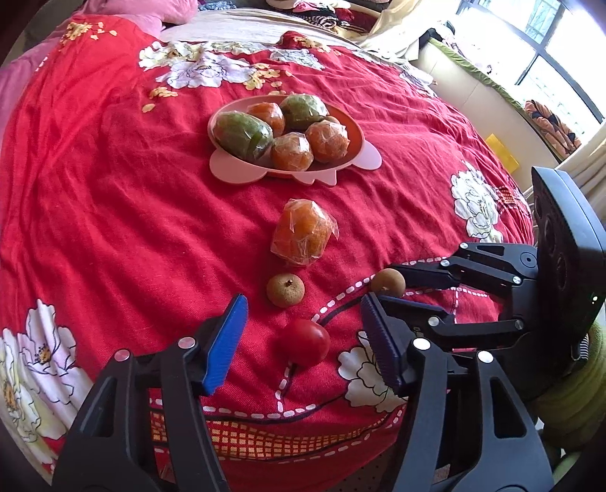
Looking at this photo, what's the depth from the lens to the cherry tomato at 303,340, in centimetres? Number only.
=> 12.5
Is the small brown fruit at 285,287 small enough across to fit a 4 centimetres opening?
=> yes
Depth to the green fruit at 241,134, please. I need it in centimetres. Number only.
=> 16.5
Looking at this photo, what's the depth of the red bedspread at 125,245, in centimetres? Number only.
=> 12.4
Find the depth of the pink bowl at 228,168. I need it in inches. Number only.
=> 6.5
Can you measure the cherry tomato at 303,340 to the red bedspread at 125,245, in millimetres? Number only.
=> 131
